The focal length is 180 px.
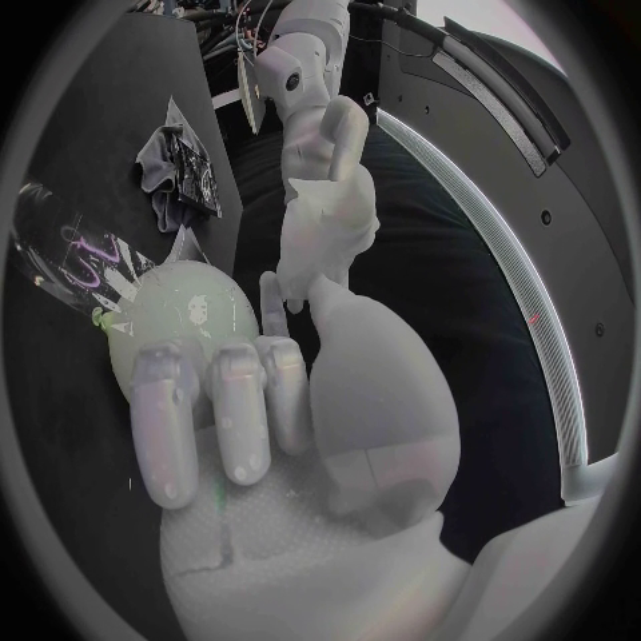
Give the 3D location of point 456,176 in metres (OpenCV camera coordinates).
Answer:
(1.246, -1.017, 1.105)

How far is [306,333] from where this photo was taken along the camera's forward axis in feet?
2.395

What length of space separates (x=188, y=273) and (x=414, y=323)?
85.2cm

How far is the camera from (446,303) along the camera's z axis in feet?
2.675

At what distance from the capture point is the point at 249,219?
99.2cm

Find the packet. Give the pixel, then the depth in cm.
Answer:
[180,166], 21.9 cm

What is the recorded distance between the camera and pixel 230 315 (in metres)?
0.159

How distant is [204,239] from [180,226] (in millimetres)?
98

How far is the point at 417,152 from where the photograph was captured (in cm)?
144.2

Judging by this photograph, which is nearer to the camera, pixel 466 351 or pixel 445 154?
pixel 466 351

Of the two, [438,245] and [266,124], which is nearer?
[438,245]

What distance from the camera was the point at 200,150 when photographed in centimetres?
29.7

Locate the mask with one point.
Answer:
(325, 234)

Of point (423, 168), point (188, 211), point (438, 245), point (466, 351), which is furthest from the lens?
point (423, 168)

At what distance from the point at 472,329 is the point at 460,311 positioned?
0.344 ft

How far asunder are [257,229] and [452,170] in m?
1.712

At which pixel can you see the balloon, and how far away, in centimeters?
(180, 325), 12.1 centimeters

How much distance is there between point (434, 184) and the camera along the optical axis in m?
1.286

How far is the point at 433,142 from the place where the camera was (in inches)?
47.28

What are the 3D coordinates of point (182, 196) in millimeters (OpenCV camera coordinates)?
(-229, -169, 229)
